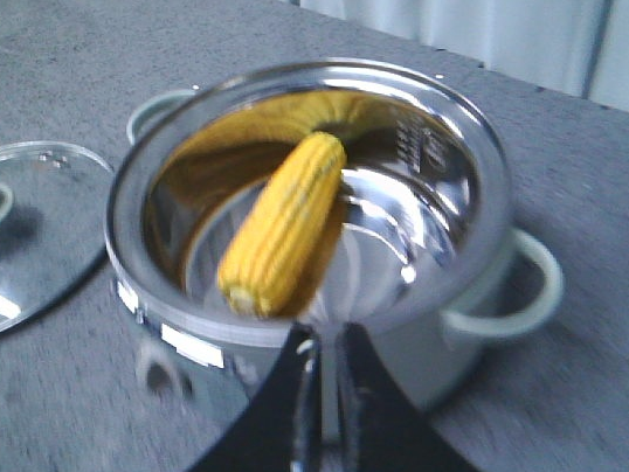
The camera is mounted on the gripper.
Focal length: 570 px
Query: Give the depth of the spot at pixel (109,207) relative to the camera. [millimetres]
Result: 335 mm
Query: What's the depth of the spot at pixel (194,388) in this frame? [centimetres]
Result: 31.2 cm
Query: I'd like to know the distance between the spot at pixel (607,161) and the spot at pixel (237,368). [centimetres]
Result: 39.0 cm
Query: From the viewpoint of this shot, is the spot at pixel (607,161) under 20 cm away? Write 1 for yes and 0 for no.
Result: 0
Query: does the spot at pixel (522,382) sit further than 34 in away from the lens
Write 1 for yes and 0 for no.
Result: 0
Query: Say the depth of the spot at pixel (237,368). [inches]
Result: 11.3 in
